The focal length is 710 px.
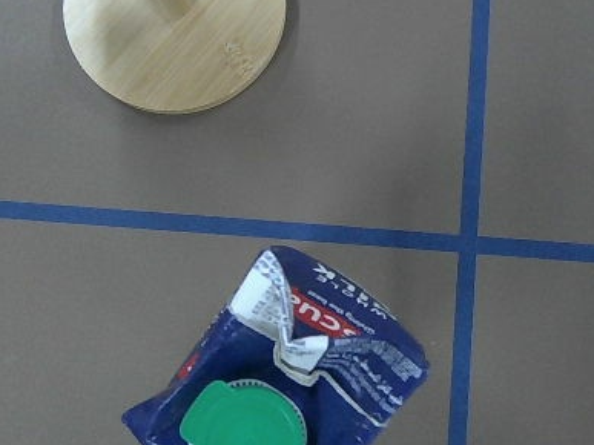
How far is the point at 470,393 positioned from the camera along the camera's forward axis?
1.261 ft

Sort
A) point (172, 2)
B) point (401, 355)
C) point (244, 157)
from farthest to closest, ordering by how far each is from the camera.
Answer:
1. point (244, 157)
2. point (172, 2)
3. point (401, 355)

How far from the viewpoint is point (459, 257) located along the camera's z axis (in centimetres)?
39.1

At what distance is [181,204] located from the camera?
40.3 cm

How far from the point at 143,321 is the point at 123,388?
3.8 cm

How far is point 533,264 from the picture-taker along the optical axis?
38.8 centimetres

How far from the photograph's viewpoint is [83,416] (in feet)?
1.30

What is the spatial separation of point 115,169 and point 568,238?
25.5 cm

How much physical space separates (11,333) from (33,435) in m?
0.06

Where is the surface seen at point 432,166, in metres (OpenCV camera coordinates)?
(0.075, -0.031, 0.397)

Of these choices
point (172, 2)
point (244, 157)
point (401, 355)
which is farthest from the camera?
point (244, 157)

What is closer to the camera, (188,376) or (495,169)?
(188,376)

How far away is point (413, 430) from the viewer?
1.262ft

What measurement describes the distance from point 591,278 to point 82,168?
0.29 metres

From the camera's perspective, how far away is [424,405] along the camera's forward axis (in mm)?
385

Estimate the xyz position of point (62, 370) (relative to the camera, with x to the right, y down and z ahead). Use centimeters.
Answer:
(-13.0, 8.2, 39.9)

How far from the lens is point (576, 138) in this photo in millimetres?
393

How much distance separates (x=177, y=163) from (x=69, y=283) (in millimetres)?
90

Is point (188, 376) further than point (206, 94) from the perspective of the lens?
No

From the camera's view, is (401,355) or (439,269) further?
(439,269)

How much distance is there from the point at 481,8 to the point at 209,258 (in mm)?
209

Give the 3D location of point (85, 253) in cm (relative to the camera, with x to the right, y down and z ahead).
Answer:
(-11.9, 1.8, 40.4)

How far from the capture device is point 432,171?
1.301 ft
